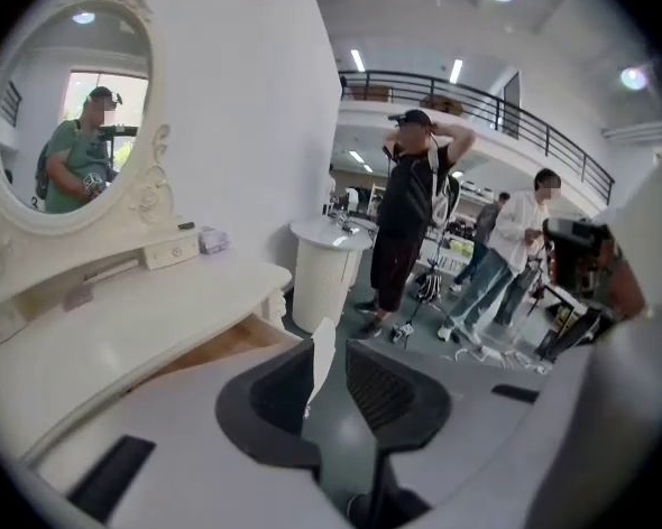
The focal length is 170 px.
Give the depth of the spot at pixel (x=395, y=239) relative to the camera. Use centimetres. The camera is 104 cm from the spot at pixel (x=395, y=239).
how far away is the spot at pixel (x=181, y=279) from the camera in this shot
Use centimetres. That's 36 cm.
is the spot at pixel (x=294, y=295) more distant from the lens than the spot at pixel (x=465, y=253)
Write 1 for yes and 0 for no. 0
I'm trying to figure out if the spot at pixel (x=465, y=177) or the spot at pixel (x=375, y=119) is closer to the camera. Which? The spot at pixel (x=375, y=119) is in front.
